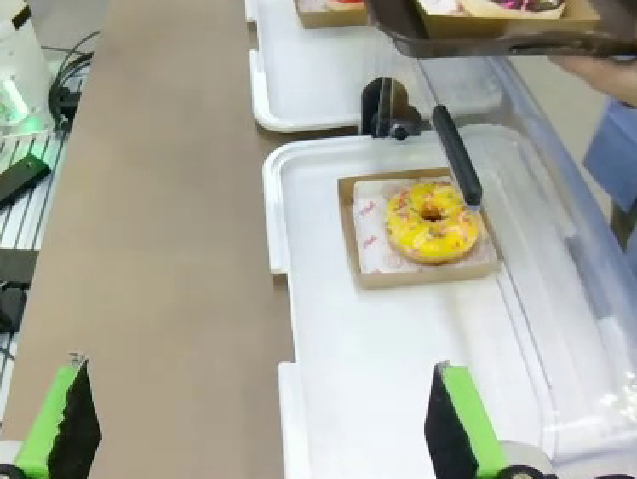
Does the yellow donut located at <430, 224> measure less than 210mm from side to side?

Yes.

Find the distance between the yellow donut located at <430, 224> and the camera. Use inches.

22.5in.

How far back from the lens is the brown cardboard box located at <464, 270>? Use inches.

21.6in.

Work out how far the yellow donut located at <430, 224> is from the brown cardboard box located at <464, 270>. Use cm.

5.6cm.

